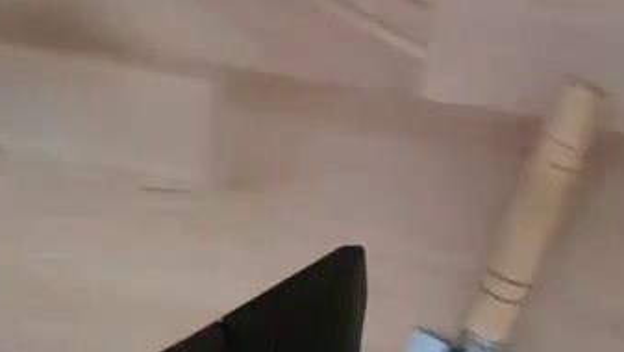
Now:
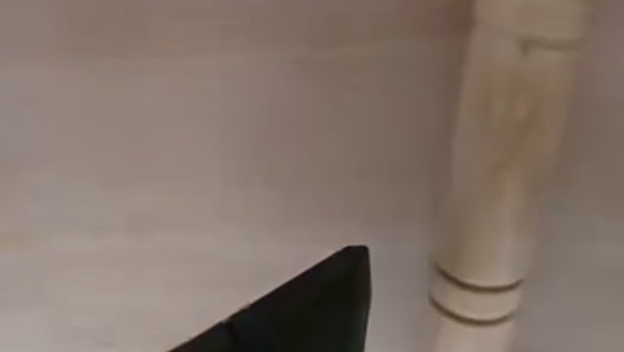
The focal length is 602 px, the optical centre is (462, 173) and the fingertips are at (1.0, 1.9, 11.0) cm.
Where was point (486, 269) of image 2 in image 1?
[513, 271]
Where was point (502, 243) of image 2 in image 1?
[524, 260]
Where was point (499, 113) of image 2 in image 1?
[538, 195]
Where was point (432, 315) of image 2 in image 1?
[478, 292]
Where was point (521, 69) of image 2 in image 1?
[547, 176]
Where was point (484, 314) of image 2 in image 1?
[506, 295]
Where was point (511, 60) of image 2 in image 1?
[545, 171]
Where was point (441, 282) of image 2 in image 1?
[487, 274]
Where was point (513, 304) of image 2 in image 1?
[522, 295]
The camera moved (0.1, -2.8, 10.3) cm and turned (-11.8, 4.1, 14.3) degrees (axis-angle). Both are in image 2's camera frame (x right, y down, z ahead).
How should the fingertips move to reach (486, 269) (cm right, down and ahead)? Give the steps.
Same point in image 1: (513, 271)
Lens distortion: small
Corrected for the turn = (513, 271) rotated by (11.8, -4.1, -14.3) degrees = (477, 137)
Disparity in y = 137 - 269 = -132 px
Pixels from centre = 137 - 173 = -36 px
Depth = (focal length · move down - pixels from centre · move ahead) / disparity = (602 · (-2.8) - (-36) · 10.3) / (-132) = (-1685.6 - (-370.8)) / (-132) = -1314.8 / (-132) = 10.0 cm
Right of the camera = (x - centre x) · depth / focal length = (486 - 462) · 10.0 / 602 = 0.4 cm
Down from the camera = (y - centre y) · depth / focal length = (269 - 173) · 10.0 / 602 = 1.6 cm
From the fingertips = (right, down, depth) - fingertips = (0.4, 1.6, 10.0) - (1.0, 1.9, 11.0) = (-0.6, -0.3, -1.0) cm
Between the fingers? yes
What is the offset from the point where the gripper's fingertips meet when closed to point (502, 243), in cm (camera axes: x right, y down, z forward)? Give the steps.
Same point in image 1: (524, 260)
Lens distortion: small
Corrected for the turn = (524, 260) rotated by (11.8, -4.1, -14.3) degrees = (485, 124)
Disparity in y = 124 - 243 = -119 px
Pixels from centre = 124 - 173 = -49 px
Depth = (focal length · move down - pixels from centre · move ahead) / disparity = (602 · (-2.8) - (-49) · 10.3) / (-119) = (-1685.6 - (-504.7)) / (-119) = -1180.9 / (-119) = 9.9 cm
Right of the camera = (x - centre x) · depth / focal length = (502 - 462) · 9.9 / 602 = 0.7 cm
Down from the camera = (y - centre y) · depth / focal length = (243 - 173) · 9.9 / 602 = 1.2 cm
From the fingertips = (right, down, depth) - fingertips = (0.7, 1.2, 9.9) - (1.0, 1.9, 11.0) = (-0.3, -0.7, -1.1) cm
Between the fingers? maybe
